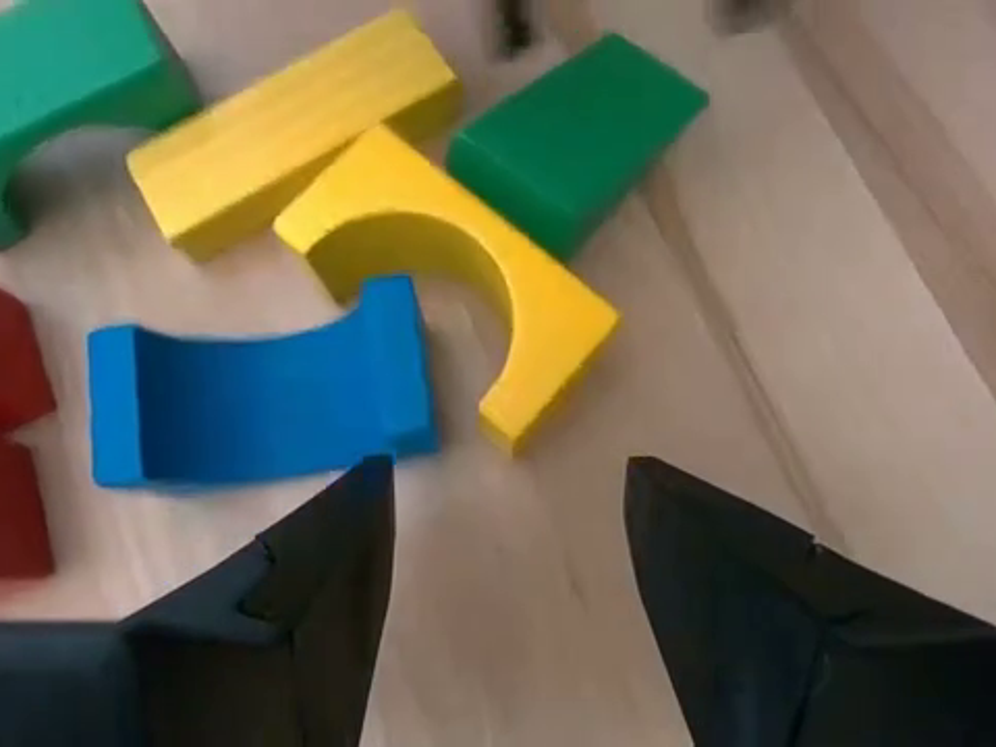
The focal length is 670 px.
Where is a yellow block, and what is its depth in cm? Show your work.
Location: (227, 167)
Endpoints: (152, 214), (441, 56)
Apparent span = √((441 − 152)² + (214 − 56)²) = 329 px
Physical span ≈ 7.1 cm
Depth = focal length × physical span / apparent span = 670 × 7.1 / 329 = 14.5 cm
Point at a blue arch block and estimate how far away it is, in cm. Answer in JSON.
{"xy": [218, 411], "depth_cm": 13.1}
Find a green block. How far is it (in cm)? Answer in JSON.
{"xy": [61, 65], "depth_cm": 13.5}
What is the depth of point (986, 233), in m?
0.145
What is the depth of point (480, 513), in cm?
13.8
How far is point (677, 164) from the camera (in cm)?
15.2
